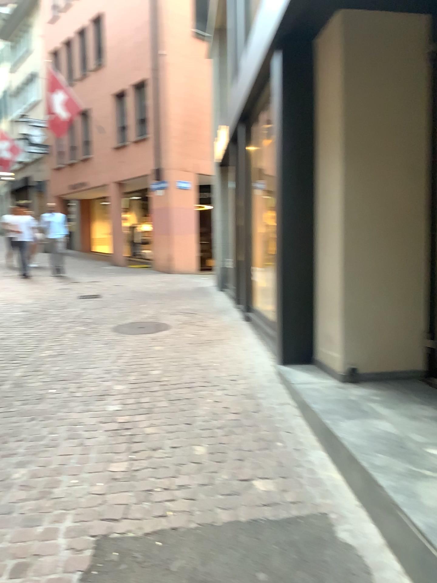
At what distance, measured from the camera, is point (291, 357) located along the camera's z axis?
407cm

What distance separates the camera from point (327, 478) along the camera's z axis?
238cm

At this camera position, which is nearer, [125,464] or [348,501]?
[348,501]

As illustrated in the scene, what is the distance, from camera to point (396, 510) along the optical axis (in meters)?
1.81

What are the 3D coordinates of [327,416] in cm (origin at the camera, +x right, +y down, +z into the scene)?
(63, 76, 276)

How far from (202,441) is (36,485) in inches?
36.3

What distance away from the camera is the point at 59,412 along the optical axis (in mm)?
3320

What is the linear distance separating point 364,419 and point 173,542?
1.27m

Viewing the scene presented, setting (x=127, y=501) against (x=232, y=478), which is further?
(x=232, y=478)

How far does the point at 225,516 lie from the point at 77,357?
9.50ft

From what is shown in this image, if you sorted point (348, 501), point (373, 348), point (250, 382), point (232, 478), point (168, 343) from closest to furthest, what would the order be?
point (348, 501)
point (232, 478)
point (373, 348)
point (250, 382)
point (168, 343)

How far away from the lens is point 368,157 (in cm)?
342

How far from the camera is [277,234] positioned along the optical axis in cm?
403

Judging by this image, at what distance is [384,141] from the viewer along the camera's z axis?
342 cm

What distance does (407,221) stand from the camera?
11.4 feet

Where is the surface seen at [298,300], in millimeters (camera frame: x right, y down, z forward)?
(670, 129, 3994)

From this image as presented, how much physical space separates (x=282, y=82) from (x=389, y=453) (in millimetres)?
2993

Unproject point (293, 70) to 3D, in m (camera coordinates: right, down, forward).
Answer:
(0.62, -1.74, 3.89)

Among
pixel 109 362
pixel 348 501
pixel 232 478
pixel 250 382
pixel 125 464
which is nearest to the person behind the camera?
pixel 348 501

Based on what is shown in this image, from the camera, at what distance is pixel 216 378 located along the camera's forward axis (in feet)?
12.9

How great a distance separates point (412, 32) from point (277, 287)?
2.11 m

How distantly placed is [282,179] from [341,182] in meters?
0.64
